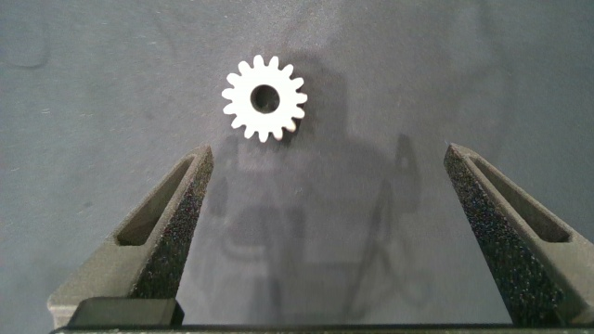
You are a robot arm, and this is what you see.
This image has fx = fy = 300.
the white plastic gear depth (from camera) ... 147 millimeters
